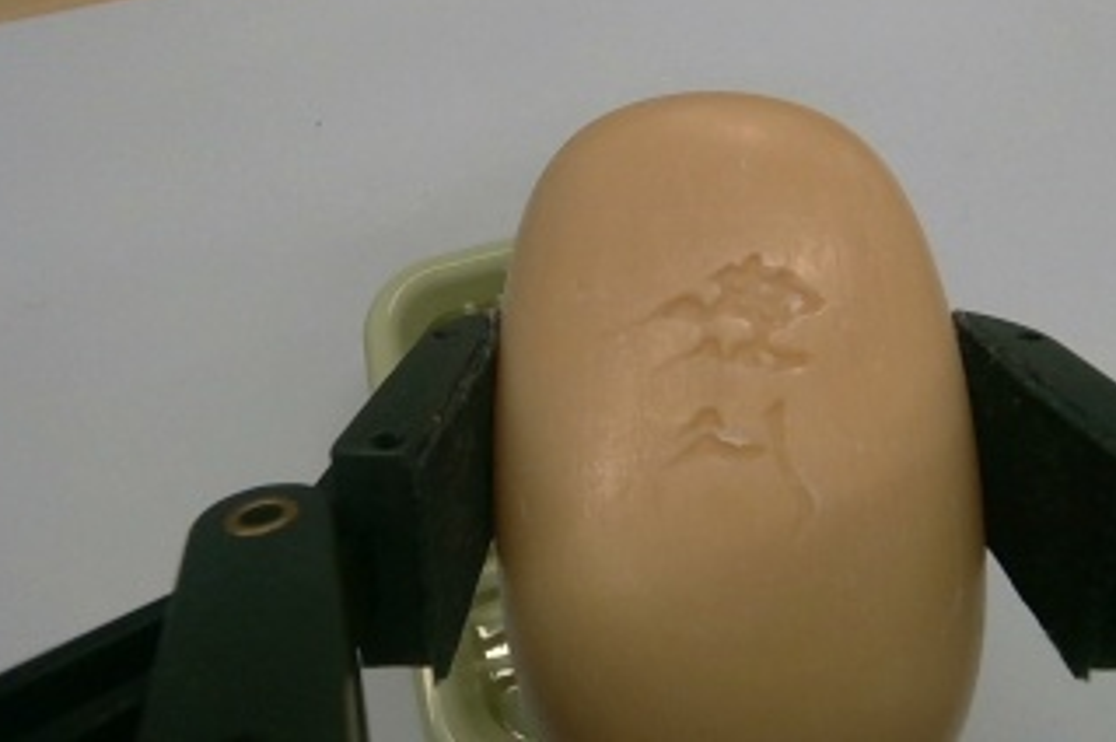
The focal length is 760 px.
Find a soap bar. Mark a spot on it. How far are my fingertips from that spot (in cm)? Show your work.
Where the fingertips would meet: pixel (712, 372), depth ≈ 11.4 cm
Soap bar: pixel (736, 505), depth ≈ 7.3 cm
Forward = object depth − fingertip depth = 7.3 − 11.4 = -4.1 cm
Right of the fingertips ≈ -0.1 cm
Down from the fingertips ≈ 1.0 cm
Total distance = √(forward² + right² + down²) = √((-4.1)² + (-0.1)² + 1.0²) = 4.2 cm
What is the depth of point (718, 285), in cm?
8.2
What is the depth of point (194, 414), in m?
0.20
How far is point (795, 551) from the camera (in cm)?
7.2
